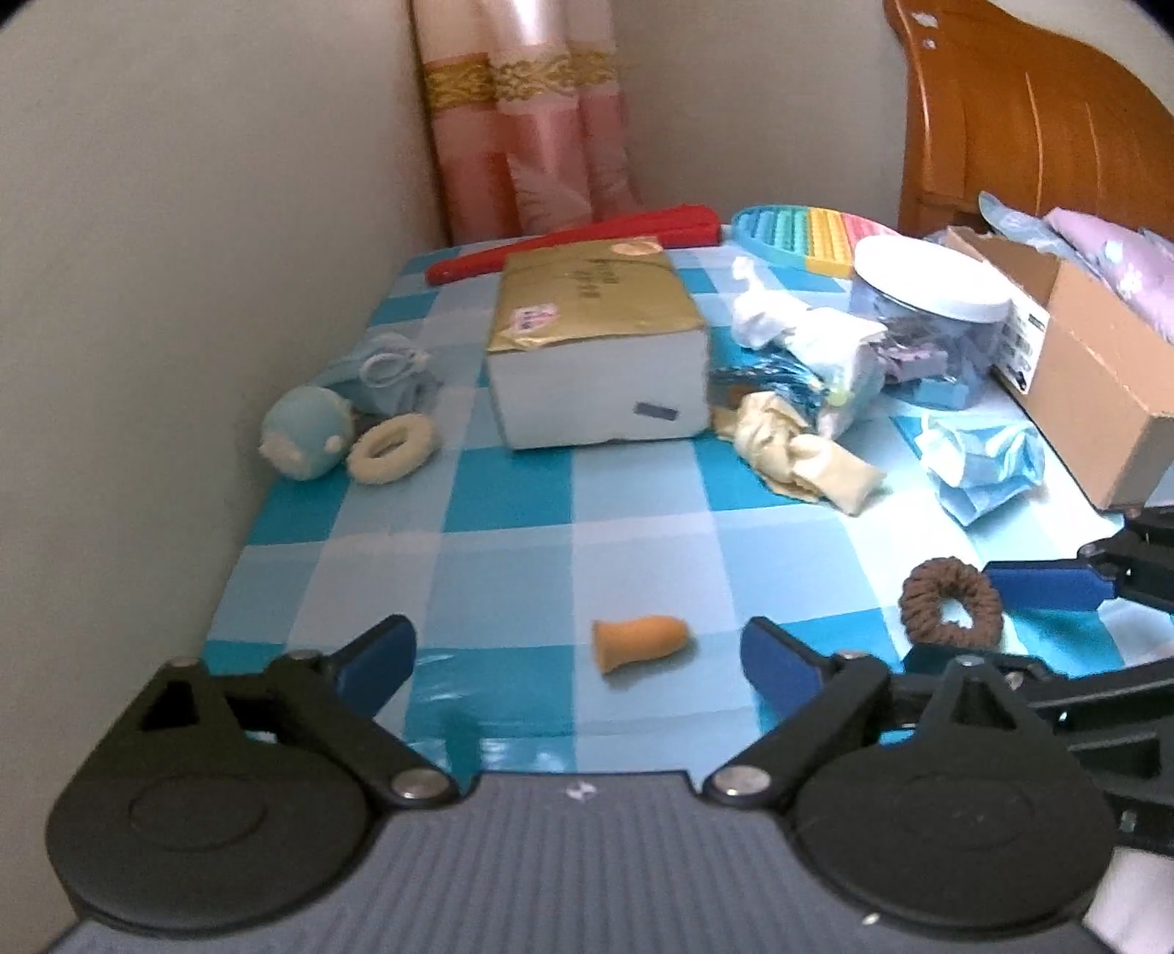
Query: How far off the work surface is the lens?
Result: 6.5 inches.
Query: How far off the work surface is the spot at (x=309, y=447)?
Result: 1.0 inches.
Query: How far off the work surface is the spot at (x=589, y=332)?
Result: 2.4 inches.
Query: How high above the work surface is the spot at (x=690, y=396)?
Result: 1.0 inches.
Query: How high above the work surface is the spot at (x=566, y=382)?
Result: 1.5 inches.
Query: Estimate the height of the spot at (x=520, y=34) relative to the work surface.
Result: 9.2 inches.
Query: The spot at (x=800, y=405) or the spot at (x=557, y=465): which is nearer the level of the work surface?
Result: The spot at (x=557, y=465).
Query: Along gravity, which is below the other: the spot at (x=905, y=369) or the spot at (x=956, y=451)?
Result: The spot at (x=905, y=369).
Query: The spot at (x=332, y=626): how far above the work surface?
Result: 0.0 inches.
